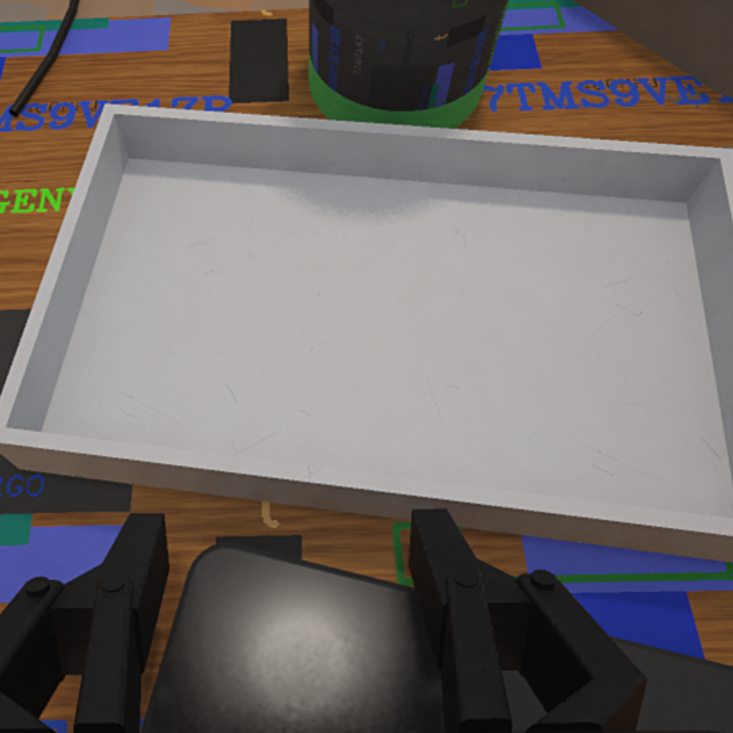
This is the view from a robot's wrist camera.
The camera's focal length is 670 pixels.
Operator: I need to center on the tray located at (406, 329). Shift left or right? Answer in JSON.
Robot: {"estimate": "right"}
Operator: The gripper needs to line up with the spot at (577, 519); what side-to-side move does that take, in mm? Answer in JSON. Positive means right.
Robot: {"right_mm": 72}
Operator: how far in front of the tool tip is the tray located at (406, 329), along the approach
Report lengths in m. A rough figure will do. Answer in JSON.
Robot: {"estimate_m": 0.07}
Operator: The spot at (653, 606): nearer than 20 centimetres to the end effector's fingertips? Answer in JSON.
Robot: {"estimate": true}
